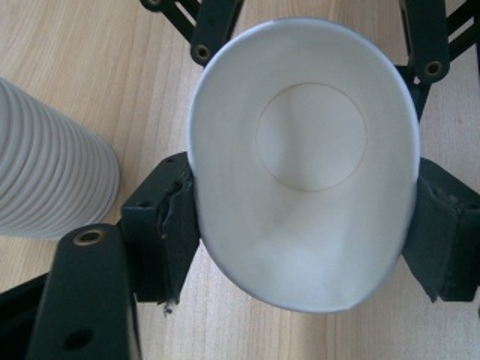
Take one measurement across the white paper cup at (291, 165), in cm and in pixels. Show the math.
True span: about 6.2 cm
Edge pixels: (191, 165), (417, 165)
Span in pixels = 417 - 191 = 226 px
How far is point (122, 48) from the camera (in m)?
0.234
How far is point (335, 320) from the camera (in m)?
0.173
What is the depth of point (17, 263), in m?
0.202
